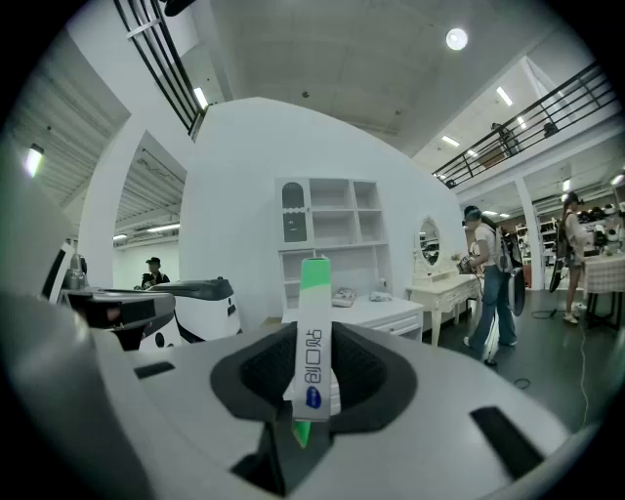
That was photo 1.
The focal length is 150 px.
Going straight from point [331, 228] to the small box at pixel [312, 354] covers 1.5 metres.
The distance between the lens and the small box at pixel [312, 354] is 0.1 metres.
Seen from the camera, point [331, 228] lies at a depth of 1.5 metres.
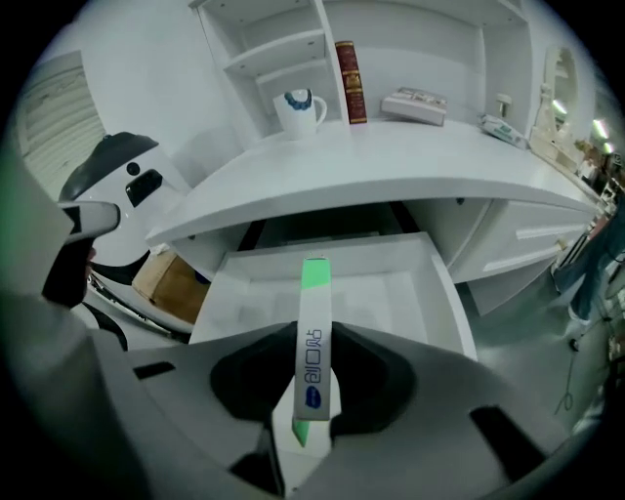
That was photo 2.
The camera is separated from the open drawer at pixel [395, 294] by 0.2 metres.
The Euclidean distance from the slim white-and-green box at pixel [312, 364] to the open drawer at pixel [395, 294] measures 0.2 metres.
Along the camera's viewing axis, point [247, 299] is 0.3 metres out.
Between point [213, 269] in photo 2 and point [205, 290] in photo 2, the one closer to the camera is point [213, 269] in photo 2.
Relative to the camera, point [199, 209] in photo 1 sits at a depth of 1.4 metres.
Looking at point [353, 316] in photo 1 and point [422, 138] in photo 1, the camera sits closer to point [353, 316] in photo 1.
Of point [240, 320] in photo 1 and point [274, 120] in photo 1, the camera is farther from point [274, 120] in photo 1.
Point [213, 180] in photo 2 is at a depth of 0.2 metres.
